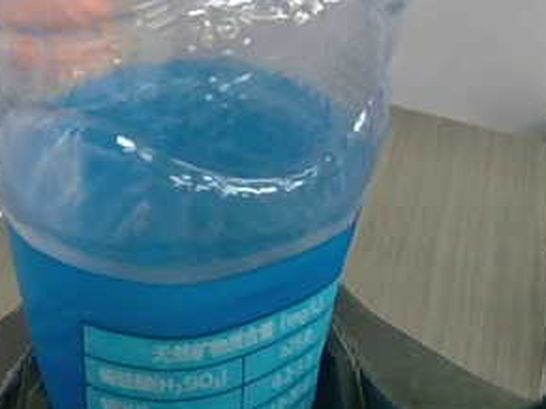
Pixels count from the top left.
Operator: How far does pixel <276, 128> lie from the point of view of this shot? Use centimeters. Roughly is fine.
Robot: Around 7 centimeters.
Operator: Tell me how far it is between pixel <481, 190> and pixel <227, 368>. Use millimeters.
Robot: Around 632 millimeters.
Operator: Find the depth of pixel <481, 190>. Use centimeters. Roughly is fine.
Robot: Around 68 centimeters.
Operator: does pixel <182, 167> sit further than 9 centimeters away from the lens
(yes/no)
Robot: No.
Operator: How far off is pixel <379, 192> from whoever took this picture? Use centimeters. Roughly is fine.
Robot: Around 66 centimeters.
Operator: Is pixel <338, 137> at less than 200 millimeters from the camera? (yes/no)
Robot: Yes.
